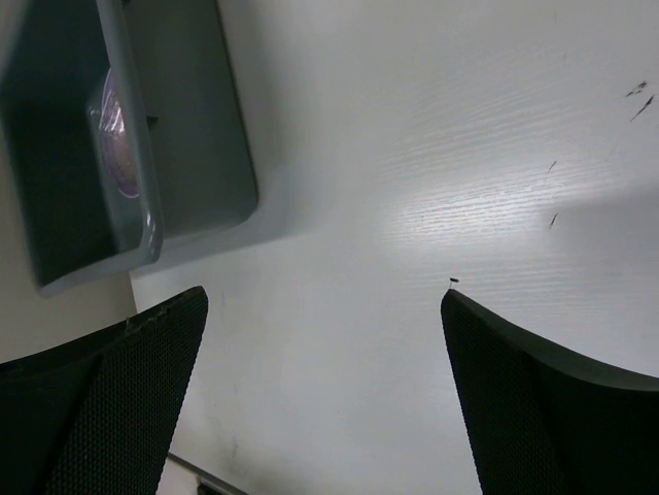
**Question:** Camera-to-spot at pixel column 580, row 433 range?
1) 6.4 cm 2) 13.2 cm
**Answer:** 1)

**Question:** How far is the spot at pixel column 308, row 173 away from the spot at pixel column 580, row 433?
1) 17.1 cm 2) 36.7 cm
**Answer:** 2)

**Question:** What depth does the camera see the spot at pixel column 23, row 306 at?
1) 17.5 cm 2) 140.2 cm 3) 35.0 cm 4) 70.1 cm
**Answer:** 4)

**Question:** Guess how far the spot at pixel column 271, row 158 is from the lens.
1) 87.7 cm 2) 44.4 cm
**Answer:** 2)

